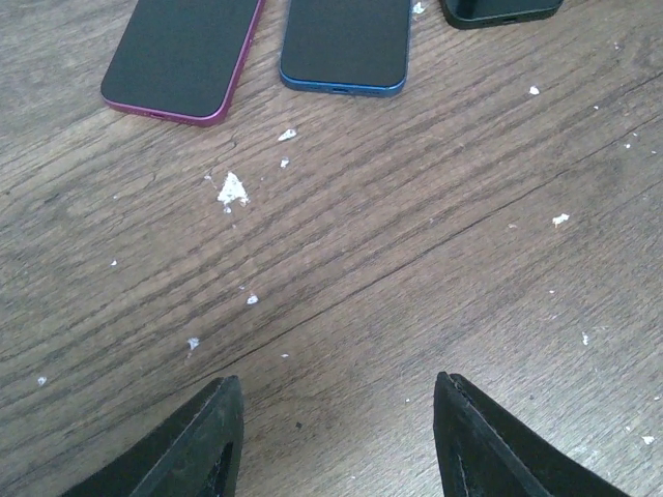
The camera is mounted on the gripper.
fingertip plane to the black phone located at (459, 16) ... 0.200 m
Camera frame vertical offset sign from the tool axis for the black phone located at (459, 16) ... up
L/R of the black phone located at (459, 16) w.r.t. gripper ... right
